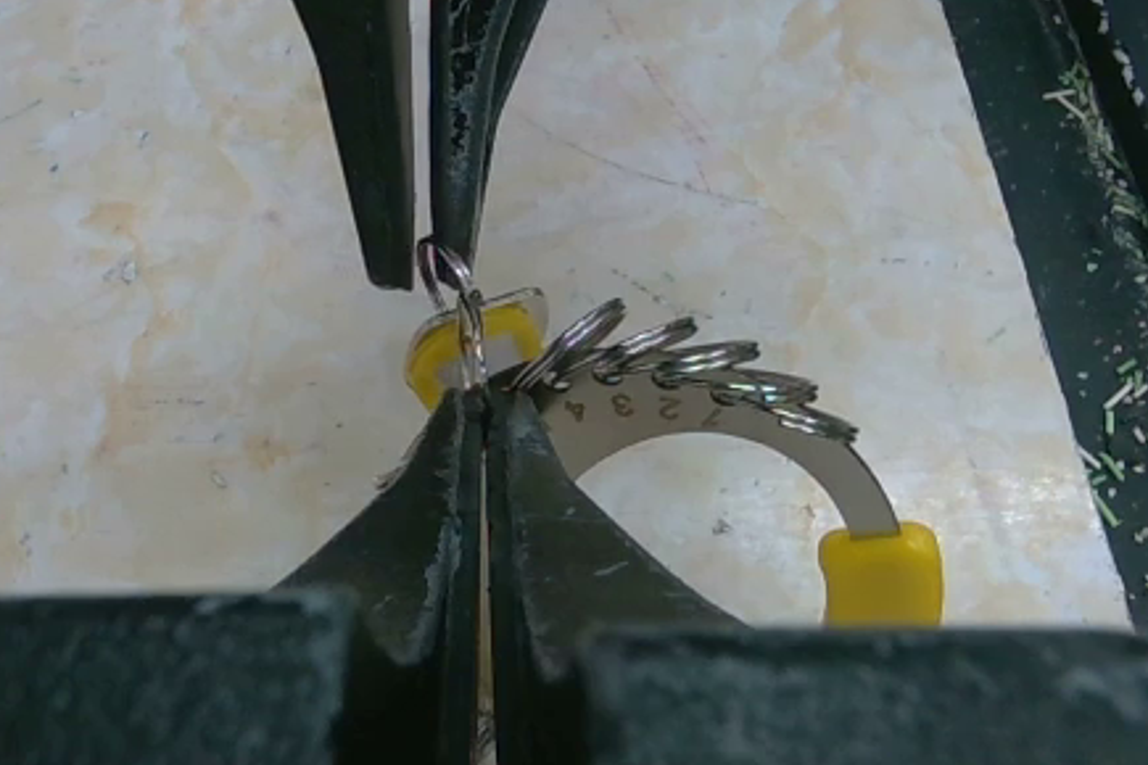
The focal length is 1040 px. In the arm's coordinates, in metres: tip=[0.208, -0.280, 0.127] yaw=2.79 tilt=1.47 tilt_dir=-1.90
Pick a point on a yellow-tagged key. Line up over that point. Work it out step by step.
Yellow-tagged key: pixel (513, 320)
Going straight down, the gripper lands at: (625, 637)
Error right in the image ≈ 0.003 m
Error up in the image ≈ 0.019 m
Image right, in the arm's axes = (cos(yaw), sin(yaw)) = (cos(2.79), sin(2.79)) = (-0.939, 0.344)
Image up, in the arm's axes = (-sin(yaw), cos(yaw)) = (-0.344, -0.939)
Move = error right * image right + error up * image up = 0.003 * (-0.939, 0.344) + 0.019 * (-0.344, -0.939) = (-0.009, -0.017) m
Target = tip + move = (0.208, -0.280) + (-0.009, -0.017) = (0.199, -0.297) m
Length of the move = sqrt((-0.009)^2 + (-0.017)^2) = 0.019 m
Lined up already (within 0.02 m)? 0.019 < 0.02, so yes
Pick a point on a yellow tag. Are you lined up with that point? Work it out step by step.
Yellow tag: pixel (882, 579)
Going straight down, the gripper lands at: (625, 637)
Error right in the image ≈ 0.052 m
Error up in the image ≈ -0.017 m, after correcting for the viewing angle (in raw pixels, the point is above the landing spot)
Image right, in the arm's axes = (cos(yaw), sin(yaw)) = (cos(2.79), sin(2.79)) = (-0.939, 0.344)
Image up, in the arm's axes = (-sin(yaw), cos(yaw)) = (-0.344, -0.939)
Move = error right * image right + error up * image up = 0.052 * (-0.939, 0.344) + (-0.017) * (-0.344, -0.939) = (-0.043, 0.034) m
Target = tip + move = (0.208, -0.280) + (-0.043, 0.034) = (0.165, -0.246) m
Length of the move = sqrt((-0.043)^2 + 0.034^2) = 0.055 m
Lined up (within 0.02 m)? 0.055 >= 0.02, so no
